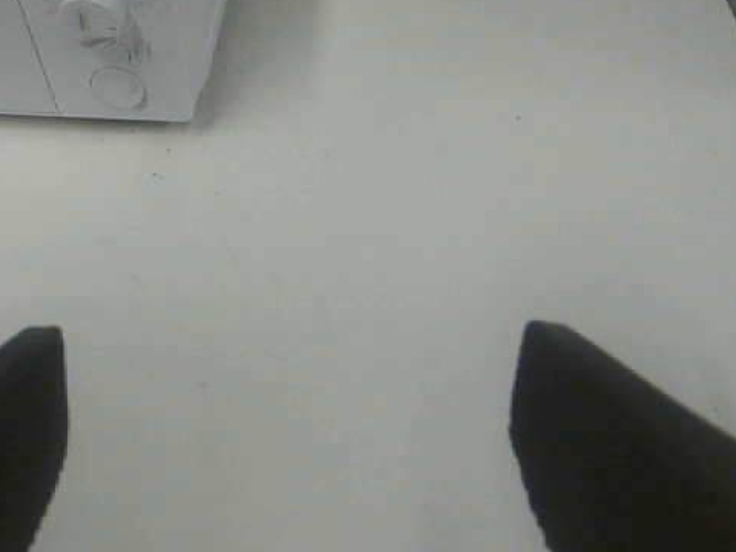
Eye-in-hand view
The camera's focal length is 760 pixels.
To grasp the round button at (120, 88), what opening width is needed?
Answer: 3.5 cm.
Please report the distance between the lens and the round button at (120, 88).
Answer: 49.7 cm.
